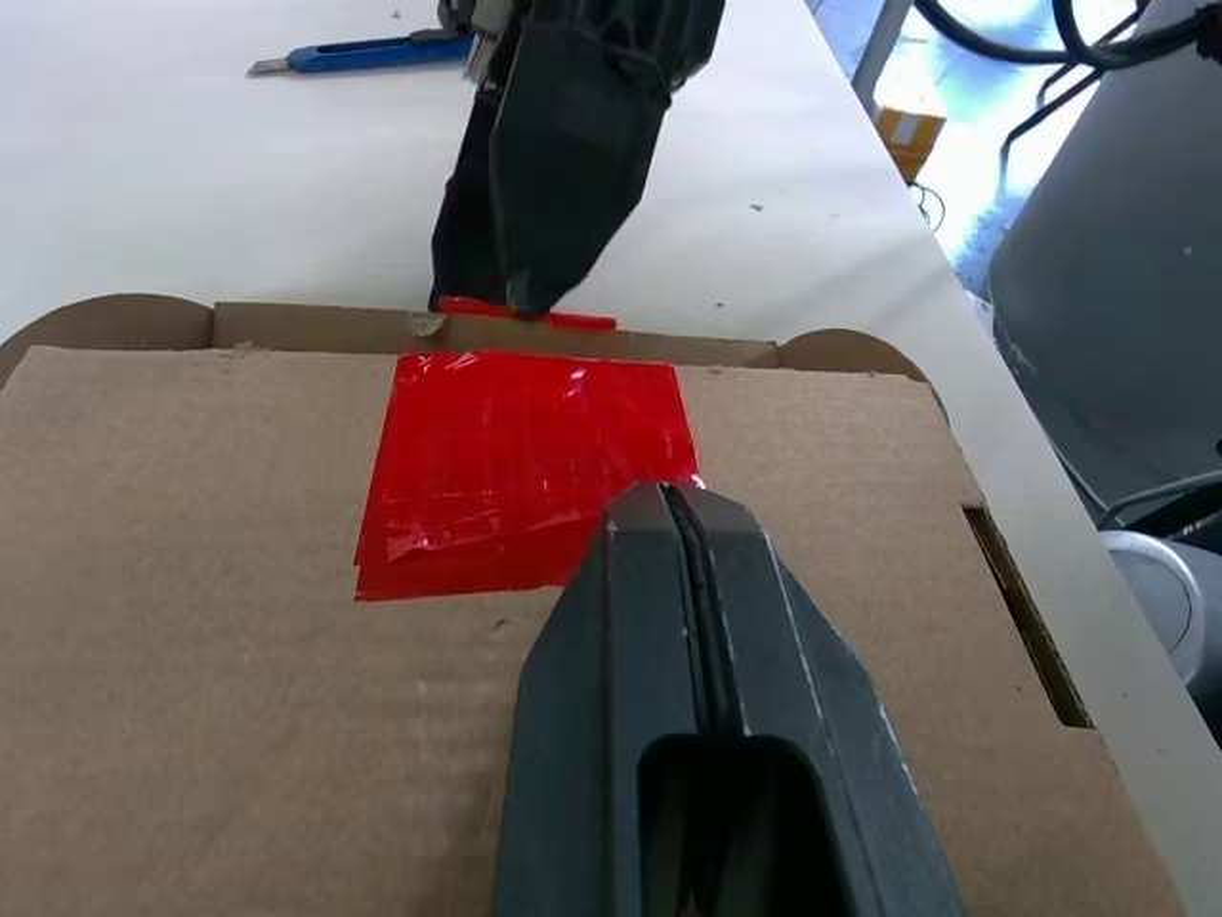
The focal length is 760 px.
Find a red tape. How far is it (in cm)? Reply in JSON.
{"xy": [506, 449], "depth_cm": 11.4}
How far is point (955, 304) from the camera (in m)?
0.30
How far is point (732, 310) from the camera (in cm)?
27.5
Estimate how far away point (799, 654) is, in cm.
6.4
